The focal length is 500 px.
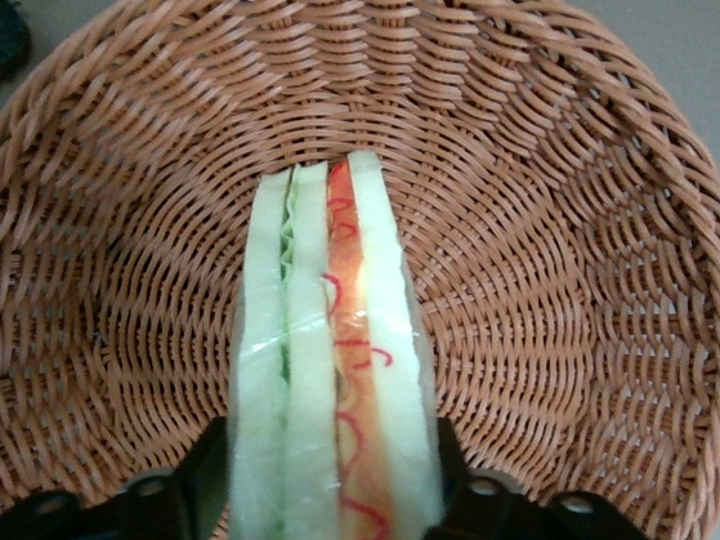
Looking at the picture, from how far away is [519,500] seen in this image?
4.33 inches

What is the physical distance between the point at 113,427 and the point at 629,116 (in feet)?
0.79

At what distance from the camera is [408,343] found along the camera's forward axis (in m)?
0.14

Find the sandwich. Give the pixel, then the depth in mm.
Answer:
(330, 392), 131 mm

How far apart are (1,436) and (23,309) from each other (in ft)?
0.16

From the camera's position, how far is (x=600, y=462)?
0.678 feet

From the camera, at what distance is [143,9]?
16.6 cm

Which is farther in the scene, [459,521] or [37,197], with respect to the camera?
[37,197]

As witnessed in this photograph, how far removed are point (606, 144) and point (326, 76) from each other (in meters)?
0.11

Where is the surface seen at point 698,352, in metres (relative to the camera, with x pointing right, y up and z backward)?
(0.123, -0.030, -0.177)

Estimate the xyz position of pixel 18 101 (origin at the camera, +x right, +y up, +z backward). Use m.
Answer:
(-0.112, 0.055, -0.167)

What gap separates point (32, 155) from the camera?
17.4 centimetres

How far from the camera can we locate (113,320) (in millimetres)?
216

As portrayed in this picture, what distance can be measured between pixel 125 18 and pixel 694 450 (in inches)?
9.76

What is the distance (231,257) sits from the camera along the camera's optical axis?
8.31 inches

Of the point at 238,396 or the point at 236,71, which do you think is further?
the point at 236,71

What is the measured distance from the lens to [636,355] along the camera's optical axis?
0.650ft

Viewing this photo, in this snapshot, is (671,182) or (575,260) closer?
(671,182)
